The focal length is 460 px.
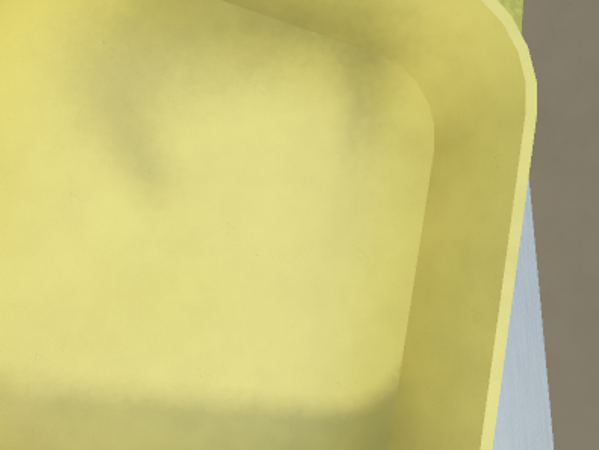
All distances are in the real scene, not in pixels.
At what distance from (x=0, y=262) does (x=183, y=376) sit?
88 millimetres

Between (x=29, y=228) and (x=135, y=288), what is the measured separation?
48 millimetres

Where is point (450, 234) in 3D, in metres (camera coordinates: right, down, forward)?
(0.073, 0.005, 0.218)

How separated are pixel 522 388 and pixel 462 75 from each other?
7.06 inches

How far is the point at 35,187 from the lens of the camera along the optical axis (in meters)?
0.194

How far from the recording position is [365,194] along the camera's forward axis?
0.774ft

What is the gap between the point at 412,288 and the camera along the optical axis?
0.240 metres

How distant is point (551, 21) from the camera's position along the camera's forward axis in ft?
2.324

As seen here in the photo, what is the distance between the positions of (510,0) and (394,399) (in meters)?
0.239

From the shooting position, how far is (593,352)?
568mm

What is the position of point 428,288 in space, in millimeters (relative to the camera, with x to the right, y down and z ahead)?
(65, 32, 226)

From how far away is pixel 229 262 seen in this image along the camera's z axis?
21.4cm

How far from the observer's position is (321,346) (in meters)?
0.225

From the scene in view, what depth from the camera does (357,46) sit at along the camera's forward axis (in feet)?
0.782

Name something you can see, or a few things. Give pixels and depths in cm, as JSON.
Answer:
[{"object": "bin", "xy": [218, 232], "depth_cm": 21.4}]
